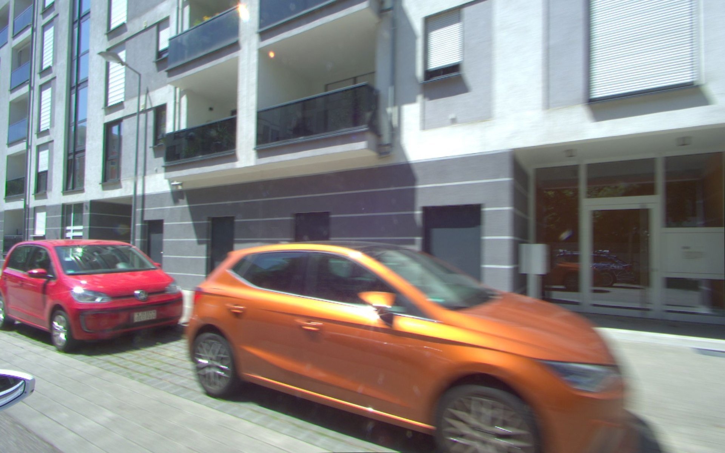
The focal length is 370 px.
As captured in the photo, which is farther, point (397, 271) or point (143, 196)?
point (143, 196)

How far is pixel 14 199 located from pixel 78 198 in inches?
292

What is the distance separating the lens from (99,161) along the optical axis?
1468cm

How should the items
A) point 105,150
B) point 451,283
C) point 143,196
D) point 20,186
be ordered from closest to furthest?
point 451,283, point 143,196, point 105,150, point 20,186

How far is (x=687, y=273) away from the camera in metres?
7.22

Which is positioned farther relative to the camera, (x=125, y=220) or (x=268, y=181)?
(x=125, y=220)

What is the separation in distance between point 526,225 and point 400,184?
9.91ft

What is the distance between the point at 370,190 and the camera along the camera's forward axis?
8090 mm

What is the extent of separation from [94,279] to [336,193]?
4849mm

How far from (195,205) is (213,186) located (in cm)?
98

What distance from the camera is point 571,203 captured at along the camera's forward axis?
37.0ft

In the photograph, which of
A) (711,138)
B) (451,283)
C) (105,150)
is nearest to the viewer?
(451,283)

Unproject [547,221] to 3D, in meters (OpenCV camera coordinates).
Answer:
(5.77, -0.36, 11.58)

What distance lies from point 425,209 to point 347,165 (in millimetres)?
2120

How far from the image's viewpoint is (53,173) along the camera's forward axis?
55.9ft

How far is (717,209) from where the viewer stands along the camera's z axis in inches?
304

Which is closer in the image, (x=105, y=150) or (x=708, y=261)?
(x=708, y=261)

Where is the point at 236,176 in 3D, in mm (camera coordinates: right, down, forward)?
(-3532, -1534, 10377)

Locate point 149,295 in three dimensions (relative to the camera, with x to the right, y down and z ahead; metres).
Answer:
(-3.20, 0.90, 5.56)

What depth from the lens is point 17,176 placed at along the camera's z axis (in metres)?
20.2

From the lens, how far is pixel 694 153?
284 inches

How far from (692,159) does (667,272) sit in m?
2.61

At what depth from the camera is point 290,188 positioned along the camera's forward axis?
930 centimetres
